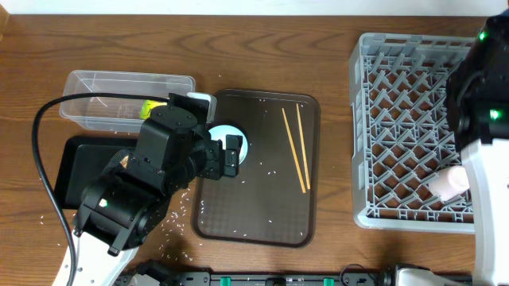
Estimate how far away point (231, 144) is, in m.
0.553
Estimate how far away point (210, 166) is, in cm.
55.0
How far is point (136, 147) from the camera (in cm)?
42.2
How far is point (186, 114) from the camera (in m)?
0.456
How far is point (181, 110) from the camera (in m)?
0.461
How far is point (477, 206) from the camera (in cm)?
45.2
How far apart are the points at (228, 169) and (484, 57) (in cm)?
38.1
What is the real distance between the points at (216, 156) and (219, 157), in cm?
0.5
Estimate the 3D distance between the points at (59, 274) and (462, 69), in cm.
56.9
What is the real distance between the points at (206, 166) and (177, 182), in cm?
7.9
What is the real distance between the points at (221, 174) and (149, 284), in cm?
27.2
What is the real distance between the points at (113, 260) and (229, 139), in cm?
23.7
